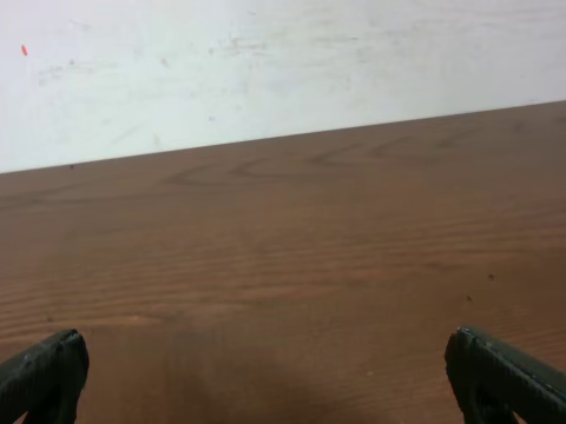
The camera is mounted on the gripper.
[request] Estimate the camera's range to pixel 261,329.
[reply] Roughly 305 mm.
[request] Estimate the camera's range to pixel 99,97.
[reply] Roughly 537 mm.
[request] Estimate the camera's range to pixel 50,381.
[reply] Roughly 81 mm.
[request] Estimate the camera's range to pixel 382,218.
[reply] Roughly 424 mm.
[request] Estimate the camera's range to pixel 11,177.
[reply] Roughly 552 mm.
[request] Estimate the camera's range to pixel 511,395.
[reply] Roughly 69 mm.
